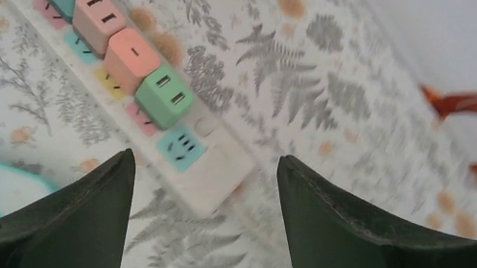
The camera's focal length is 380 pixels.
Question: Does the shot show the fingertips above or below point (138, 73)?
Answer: below

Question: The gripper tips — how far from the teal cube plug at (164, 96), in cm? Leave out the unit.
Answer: 15.7

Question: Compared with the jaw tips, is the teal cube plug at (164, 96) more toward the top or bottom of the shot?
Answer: top

